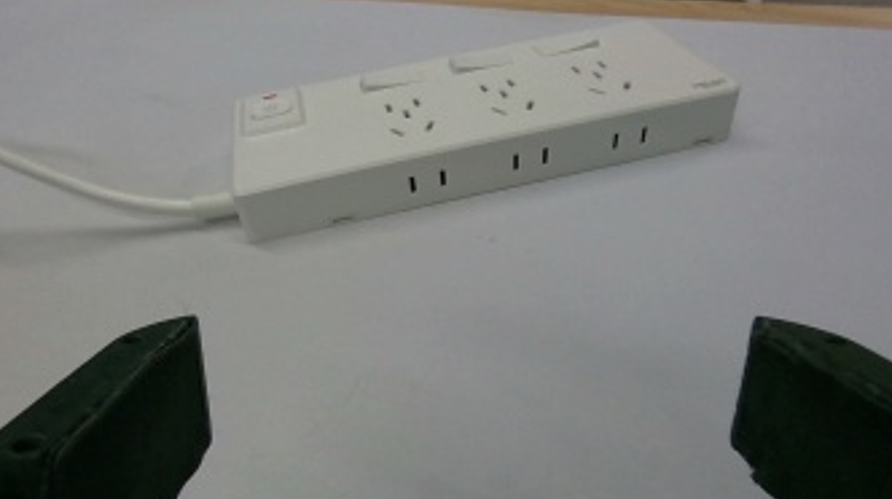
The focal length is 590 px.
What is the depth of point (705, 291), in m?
0.192
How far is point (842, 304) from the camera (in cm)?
18.2
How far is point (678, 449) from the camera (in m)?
0.153
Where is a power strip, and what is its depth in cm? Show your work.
Position in the image: (401, 138)
Edge pixels: (235, 172), (720, 75)
Size in the image = √((720 - 235)² + (172 - 75)²) = 495 px
Actual size ≈ 20.7 cm
Depth = focal length × actual size / size in the image = 590 × 20.7 / 495 = 24.7 cm
